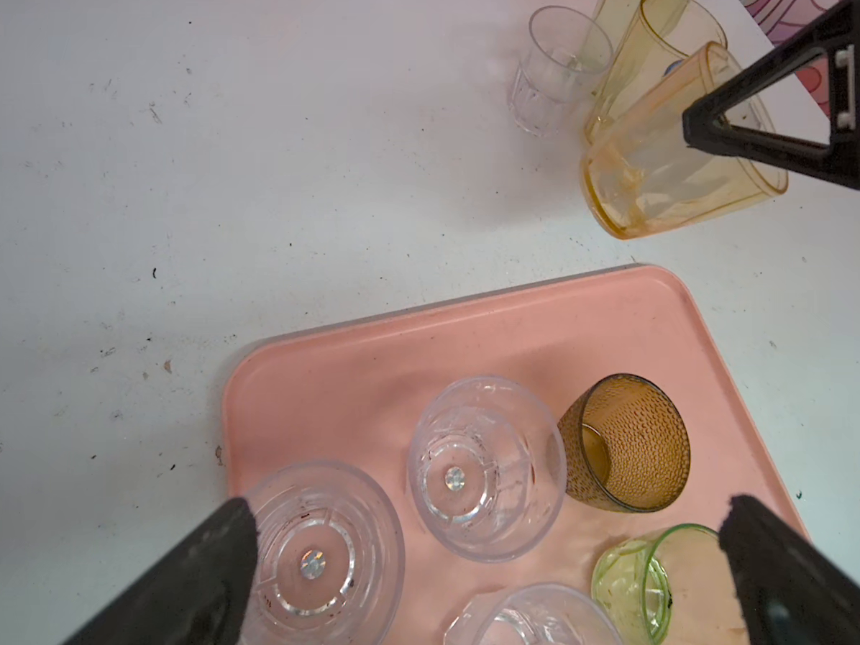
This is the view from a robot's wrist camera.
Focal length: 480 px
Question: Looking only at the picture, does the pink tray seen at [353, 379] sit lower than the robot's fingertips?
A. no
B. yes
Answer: A

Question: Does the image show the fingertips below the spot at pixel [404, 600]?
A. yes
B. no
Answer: B

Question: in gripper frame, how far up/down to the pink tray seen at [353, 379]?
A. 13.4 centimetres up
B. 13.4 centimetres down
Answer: B

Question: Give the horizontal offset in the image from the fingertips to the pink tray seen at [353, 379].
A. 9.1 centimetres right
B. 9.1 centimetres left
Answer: B

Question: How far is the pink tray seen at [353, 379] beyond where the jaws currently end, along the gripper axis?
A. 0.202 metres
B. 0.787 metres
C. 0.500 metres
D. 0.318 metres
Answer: A

